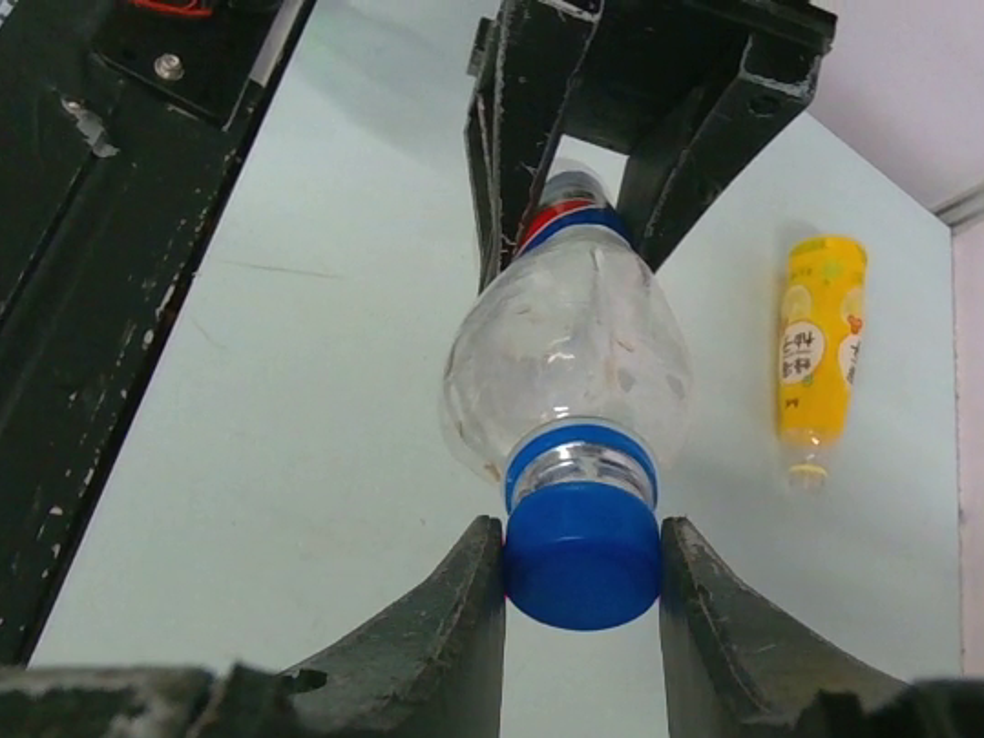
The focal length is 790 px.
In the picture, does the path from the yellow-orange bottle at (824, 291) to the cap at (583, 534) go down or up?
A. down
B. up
A
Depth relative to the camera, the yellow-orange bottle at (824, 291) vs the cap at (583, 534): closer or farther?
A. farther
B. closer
A
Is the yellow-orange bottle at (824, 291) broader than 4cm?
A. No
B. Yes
B
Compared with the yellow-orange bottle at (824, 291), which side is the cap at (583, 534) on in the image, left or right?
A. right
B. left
B
